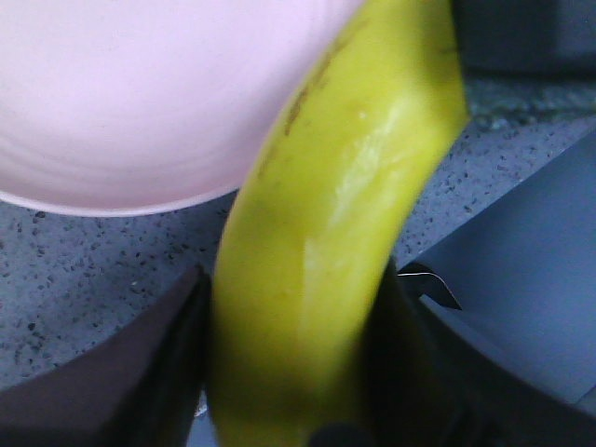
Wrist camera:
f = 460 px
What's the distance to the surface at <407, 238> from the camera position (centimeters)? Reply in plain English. The depth is 19.9 cm.
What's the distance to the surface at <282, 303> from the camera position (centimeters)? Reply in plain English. The depth is 9.4 cm.
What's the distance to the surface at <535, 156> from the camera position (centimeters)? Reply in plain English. The depth is 21.4 cm.
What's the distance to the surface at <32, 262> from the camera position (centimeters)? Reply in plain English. The depth is 17.4 cm.
